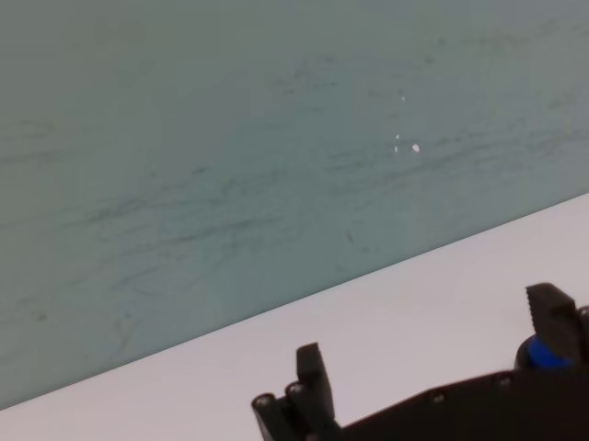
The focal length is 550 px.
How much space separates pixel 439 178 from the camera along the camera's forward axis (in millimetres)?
664

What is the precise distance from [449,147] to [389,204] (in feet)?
0.340

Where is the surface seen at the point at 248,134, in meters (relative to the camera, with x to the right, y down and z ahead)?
(-0.053, -0.098, 0.560)

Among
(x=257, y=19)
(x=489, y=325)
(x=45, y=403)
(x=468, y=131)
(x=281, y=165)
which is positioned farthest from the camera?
(x=468, y=131)

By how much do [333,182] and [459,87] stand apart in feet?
0.642

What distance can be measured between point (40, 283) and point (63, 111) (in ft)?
0.511

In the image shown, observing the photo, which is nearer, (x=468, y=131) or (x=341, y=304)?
(x=341, y=304)

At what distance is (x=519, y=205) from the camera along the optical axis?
2.375 ft

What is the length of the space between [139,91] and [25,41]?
9.8 cm

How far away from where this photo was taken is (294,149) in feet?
1.913

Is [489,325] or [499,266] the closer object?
[489,325]

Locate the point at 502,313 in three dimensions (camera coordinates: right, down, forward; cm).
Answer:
(17.5, 7.2, 48.3)

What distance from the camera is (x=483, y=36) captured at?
2.154ft

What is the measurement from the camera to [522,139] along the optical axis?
27.81 inches

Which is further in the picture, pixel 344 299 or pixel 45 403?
pixel 344 299

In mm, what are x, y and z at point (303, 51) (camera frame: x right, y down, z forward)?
(2, -184, 569)

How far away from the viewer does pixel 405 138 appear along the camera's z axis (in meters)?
0.636

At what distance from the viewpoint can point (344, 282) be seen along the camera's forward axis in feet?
2.086

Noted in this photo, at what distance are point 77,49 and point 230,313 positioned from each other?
0.954 ft

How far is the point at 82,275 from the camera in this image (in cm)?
51.8

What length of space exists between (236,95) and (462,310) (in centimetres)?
29.9

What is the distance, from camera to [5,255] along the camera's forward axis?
490 millimetres

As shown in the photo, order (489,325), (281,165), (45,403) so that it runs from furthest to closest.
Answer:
(281,165) > (45,403) > (489,325)
